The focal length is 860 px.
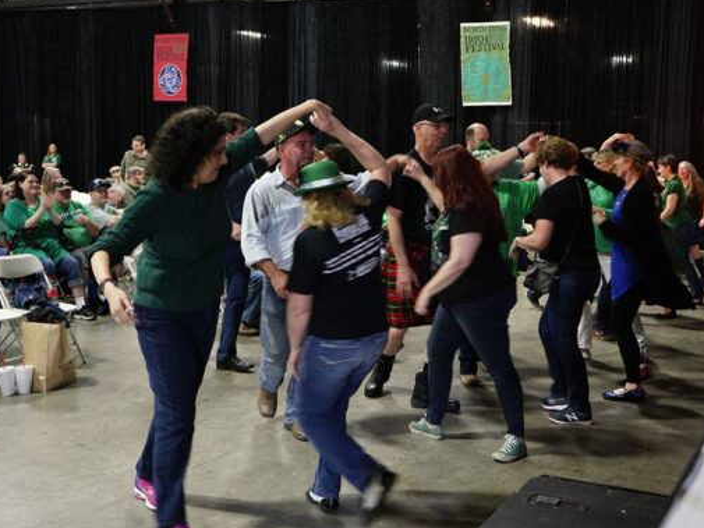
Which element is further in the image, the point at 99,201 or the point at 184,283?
the point at 99,201

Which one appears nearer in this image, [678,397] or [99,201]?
[678,397]

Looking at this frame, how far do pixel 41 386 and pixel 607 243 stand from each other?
356 centimetres

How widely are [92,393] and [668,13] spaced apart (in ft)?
32.3

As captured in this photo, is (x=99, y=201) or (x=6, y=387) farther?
(x=99, y=201)

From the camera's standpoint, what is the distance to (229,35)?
14.8m

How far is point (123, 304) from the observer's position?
2.72m

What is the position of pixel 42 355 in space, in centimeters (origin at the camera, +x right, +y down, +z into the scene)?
(-184, 55, 523)

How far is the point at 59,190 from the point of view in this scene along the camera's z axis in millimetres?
7499

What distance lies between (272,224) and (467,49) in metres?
9.57

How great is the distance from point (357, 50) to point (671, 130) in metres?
5.11

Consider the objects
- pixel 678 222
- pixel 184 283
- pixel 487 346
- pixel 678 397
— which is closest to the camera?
pixel 184 283

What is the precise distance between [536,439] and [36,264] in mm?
3881

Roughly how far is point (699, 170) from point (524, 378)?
7.80 meters

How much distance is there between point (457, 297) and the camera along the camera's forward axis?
145 inches

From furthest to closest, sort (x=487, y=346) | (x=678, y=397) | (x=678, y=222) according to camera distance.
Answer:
(x=678, y=222), (x=678, y=397), (x=487, y=346)

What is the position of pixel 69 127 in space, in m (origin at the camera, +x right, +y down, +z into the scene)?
(-5.51, -2.67, 17.07)

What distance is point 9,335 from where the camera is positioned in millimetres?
6199

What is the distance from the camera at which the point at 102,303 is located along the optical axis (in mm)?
7786

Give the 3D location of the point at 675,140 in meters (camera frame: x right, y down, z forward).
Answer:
(4.59, -1.76, 11.96)

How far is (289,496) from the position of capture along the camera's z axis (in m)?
3.62

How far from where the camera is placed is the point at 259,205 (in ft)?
13.4

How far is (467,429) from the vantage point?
175 inches
